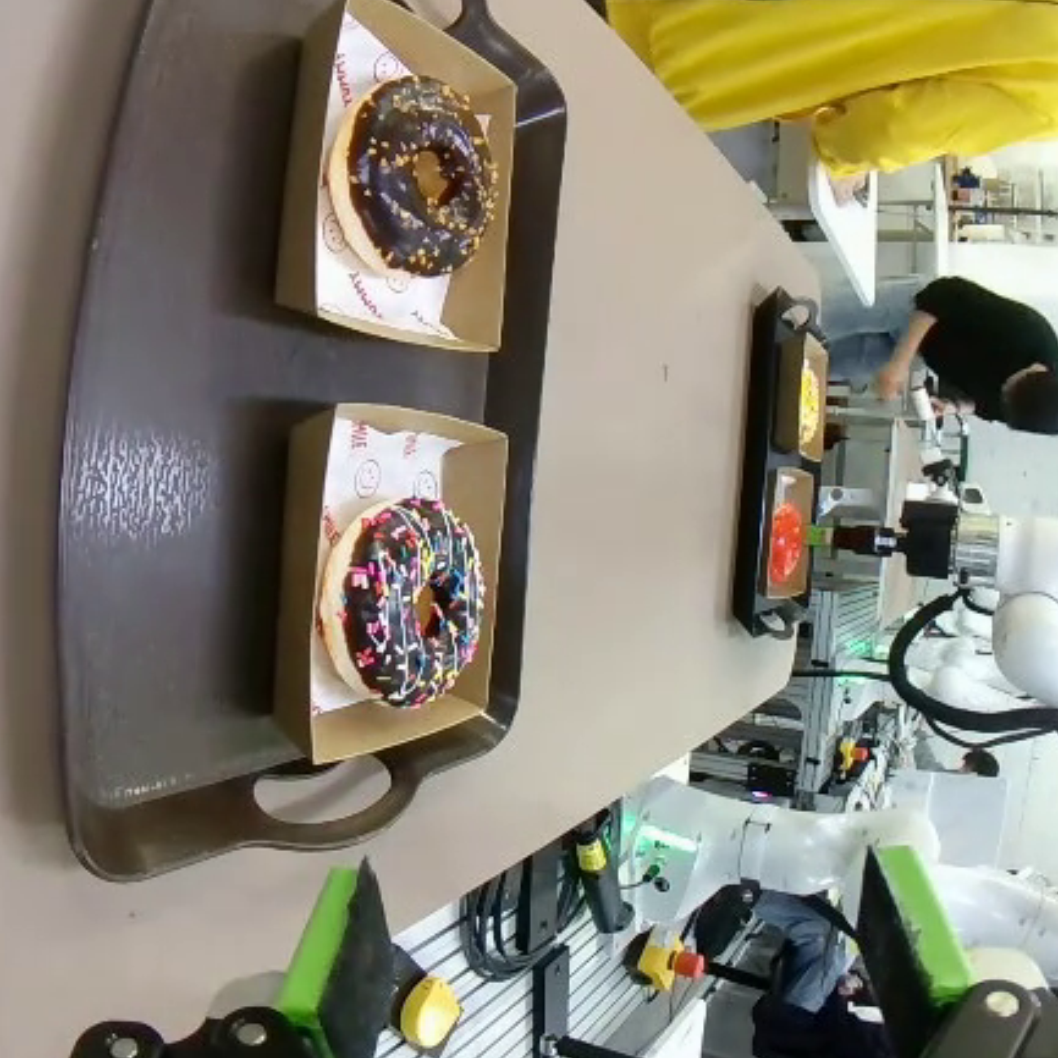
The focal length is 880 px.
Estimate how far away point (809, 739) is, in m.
2.746
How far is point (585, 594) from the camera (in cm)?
62.3
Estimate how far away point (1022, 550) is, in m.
0.925
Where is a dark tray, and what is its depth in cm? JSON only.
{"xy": [191, 375], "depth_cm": 29.6}
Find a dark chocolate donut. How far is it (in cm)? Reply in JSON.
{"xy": [416, 113], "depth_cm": 33.3}
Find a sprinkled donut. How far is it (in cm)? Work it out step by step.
Location: (404, 550)
Edges: (390, 703), (411, 499)
Span in the image = √((411 − 390)² + (703 − 499)²) = 205 px
Real span ≈ 8.9 cm
Distance from the camera = focal length × real span ÷ span in the image = 880 × 8.9 ÷ 205 = 38.2 cm
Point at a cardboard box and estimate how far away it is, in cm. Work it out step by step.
Location: (355, 729)
Edges: (375, 751), (401, 409)
Span in the image = √((401 − 375)² + (751 − 409)²) = 343 px
Real span ≈ 15.1 cm
Distance from the camera = focal length × real span ÷ span in the image = 880 × 15.1 ÷ 343 = 38.7 cm
